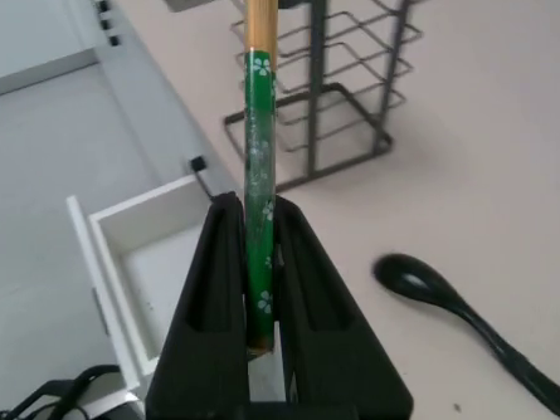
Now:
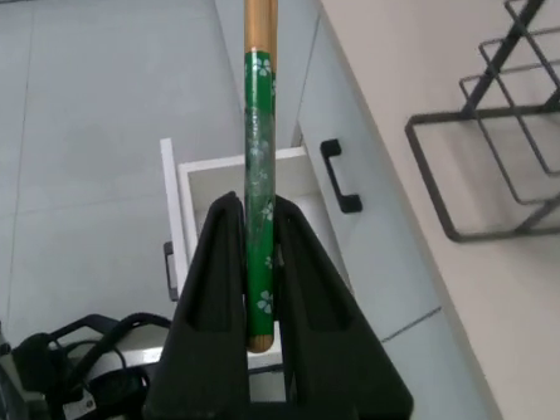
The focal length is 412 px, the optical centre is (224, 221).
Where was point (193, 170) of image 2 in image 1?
[103, 217]
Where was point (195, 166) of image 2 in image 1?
[105, 213]
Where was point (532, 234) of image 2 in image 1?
[323, 175]
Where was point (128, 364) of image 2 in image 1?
[91, 416]
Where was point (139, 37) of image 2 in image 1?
[47, 124]
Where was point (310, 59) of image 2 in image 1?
[169, 101]
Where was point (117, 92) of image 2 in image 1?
[36, 177]
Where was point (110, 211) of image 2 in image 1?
[51, 287]
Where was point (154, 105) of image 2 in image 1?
[73, 180]
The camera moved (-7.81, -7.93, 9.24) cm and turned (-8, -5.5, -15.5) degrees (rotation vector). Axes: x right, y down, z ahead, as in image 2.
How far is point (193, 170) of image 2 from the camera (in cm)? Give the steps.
Match in image 1: (103, 217)
Lens distortion: small
With the camera's turn undone = (103, 217) rotated by (8, 5.5, 15.5) degrees = (156, 134)
Shift in x = 156 - 193 = -37 px
Pixels from centre = 156 - 224 = -68 px
Depth = (focal length × move right - pixels from centre × move ahead) / shift = (412 × (-7.81) - (-68) × 9.24) / (-37) = (-3217.72 - (-628.32)) / (-37) = -2589.4 / (-37) = 70.0 cm
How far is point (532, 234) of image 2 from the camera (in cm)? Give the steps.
Match in image 1: (323, 175)
Lens distortion: too large to triangulate
Depth by eye ≈ 31.0 cm
